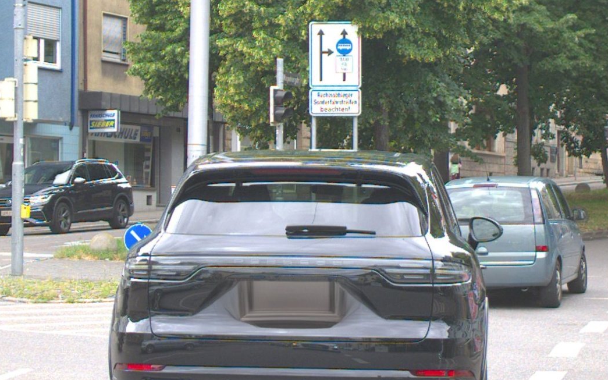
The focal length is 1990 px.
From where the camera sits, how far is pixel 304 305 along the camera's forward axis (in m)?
9.38

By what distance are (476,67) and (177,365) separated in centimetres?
2759

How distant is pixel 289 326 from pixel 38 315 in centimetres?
1380

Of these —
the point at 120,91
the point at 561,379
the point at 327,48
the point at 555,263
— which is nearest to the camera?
the point at 561,379

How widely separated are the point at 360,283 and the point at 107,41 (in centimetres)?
4647

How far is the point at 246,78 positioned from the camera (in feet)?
115

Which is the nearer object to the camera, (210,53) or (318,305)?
(318,305)

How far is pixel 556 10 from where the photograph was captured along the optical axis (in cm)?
3914

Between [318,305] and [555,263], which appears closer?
[318,305]

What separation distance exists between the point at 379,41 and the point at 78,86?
19.6 meters

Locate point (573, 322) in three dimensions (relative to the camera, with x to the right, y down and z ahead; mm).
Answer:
(3034, 1477, 22603)

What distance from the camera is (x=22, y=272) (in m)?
31.4

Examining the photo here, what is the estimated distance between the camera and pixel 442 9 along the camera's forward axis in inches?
1379

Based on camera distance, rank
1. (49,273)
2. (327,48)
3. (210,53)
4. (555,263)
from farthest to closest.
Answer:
1. (210,53)
2. (327,48)
3. (49,273)
4. (555,263)

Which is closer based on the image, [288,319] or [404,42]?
[288,319]

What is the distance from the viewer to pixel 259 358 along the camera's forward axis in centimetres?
939

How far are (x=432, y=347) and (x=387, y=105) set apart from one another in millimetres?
26449

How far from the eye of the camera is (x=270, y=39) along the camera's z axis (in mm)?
35086

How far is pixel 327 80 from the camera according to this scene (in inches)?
1345

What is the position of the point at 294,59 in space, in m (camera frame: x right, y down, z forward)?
(-0.16, -2.24, 34.32)

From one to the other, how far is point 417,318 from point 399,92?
87.1 feet

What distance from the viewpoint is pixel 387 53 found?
3601cm

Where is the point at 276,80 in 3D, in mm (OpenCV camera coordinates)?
(-489, -1917, 35039)
